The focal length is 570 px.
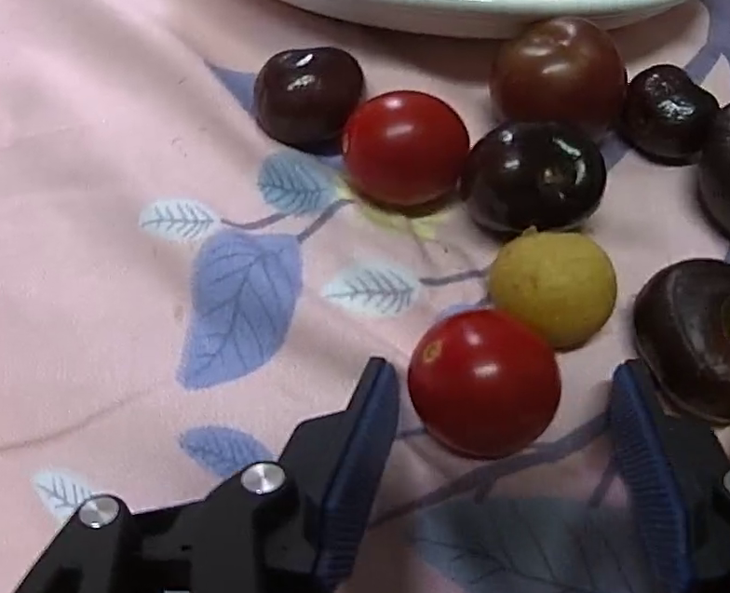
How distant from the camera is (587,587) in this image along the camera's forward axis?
104 mm

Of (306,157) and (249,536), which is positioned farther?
(306,157)

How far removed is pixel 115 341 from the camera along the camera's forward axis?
13.8cm

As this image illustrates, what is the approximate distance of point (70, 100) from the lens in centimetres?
18.0

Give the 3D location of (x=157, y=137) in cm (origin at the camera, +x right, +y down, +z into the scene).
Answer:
(-6.7, -4.7, 16.8)

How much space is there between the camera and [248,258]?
0.477ft

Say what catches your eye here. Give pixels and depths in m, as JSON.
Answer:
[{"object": "red tomato", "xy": [484, 383], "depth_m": 0.104}]

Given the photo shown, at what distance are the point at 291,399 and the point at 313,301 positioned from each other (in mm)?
25

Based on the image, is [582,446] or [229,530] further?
[582,446]

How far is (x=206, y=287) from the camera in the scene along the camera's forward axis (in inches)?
5.60

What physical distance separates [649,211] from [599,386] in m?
0.058

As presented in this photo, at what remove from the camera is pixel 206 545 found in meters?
0.072

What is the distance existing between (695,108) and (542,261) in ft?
0.266

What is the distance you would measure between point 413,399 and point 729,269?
82mm

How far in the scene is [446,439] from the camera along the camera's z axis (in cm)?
11.2

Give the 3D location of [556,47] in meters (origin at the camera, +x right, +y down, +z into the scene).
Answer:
(0.049, -0.067, 0.137)

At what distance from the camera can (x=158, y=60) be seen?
0.599 feet

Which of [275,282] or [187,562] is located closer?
[187,562]
